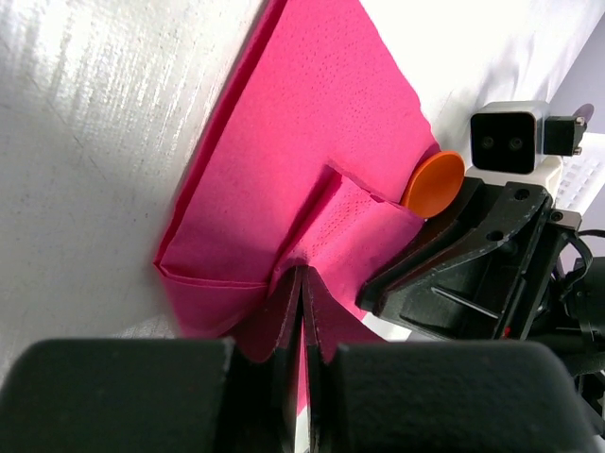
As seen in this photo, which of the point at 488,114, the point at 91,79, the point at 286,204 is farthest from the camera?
the point at 488,114

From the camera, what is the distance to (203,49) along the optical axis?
0.074 m

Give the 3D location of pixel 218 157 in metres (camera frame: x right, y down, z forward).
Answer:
(-0.016, -0.018, 0.089)

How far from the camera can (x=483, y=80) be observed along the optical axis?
0.763 feet

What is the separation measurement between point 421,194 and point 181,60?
162mm

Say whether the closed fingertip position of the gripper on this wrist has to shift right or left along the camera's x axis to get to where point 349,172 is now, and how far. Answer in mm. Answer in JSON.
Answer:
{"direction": "right", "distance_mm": 25}

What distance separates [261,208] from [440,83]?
4.79 inches

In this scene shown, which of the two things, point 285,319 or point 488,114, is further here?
point 488,114

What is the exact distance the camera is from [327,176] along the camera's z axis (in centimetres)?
13.5

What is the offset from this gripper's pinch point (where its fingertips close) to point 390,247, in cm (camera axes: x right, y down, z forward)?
(5.5, -0.9, 4.7)

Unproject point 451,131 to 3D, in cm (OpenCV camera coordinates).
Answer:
(9.8, -6.1, 22.5)

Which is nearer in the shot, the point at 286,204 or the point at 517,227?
the point at 286,204

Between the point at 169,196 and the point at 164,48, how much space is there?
30 mm

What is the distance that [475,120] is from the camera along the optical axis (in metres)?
0.233

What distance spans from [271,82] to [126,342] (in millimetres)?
72

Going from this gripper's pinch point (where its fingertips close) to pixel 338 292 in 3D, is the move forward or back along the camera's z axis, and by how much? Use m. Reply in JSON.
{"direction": "forward", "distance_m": 0.029}

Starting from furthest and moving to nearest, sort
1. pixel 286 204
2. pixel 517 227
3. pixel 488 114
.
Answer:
pixel 488 114
pixel 517 227
pixel 286 204

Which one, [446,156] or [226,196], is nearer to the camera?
[226,196]

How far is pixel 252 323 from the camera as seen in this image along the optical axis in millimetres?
92

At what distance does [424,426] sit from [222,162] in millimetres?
74

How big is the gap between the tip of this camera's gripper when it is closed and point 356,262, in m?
0.044

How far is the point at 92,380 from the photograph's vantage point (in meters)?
0.035

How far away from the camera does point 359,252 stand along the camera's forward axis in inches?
6.89

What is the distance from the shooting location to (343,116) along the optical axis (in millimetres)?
126

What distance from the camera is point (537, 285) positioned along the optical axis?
198mm

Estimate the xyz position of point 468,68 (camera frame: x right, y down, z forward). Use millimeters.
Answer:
(98, -89, 200)
